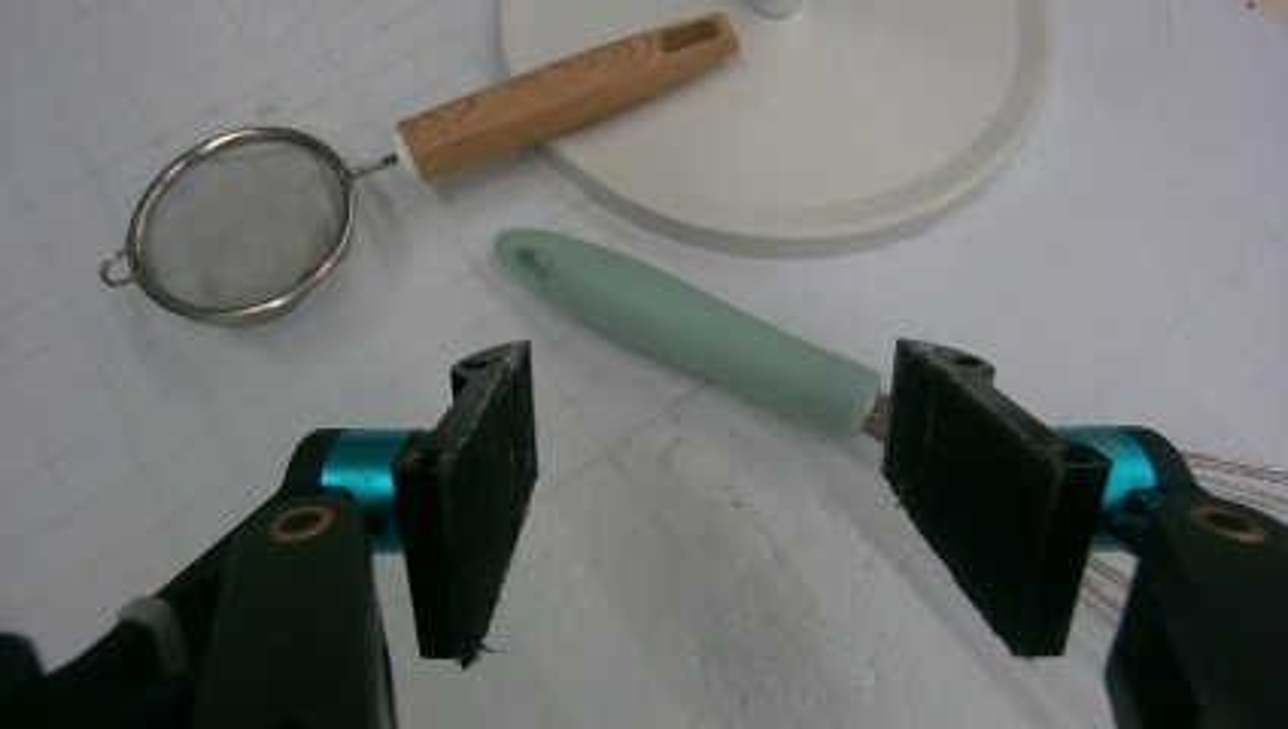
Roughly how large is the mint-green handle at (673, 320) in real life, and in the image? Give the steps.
Physical size ≈ 12.5 cm
Endpoints: (495, 243), (871, 407)
Size in pixels = √((871 - 495)² + (407 - 243)²) = 410 px
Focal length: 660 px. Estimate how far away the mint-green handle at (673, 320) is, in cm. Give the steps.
Distance = focal length · physical size / size in pixels = 660 · 12.5 / 410 = 20.1 cm
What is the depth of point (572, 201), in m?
0.232
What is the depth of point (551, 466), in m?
0.200
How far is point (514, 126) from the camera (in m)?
0.212
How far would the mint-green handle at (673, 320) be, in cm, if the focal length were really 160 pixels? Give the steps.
Distance = focal length · physical size / size in pixels = 160 · 12.5 / 410 = 4.9 cm
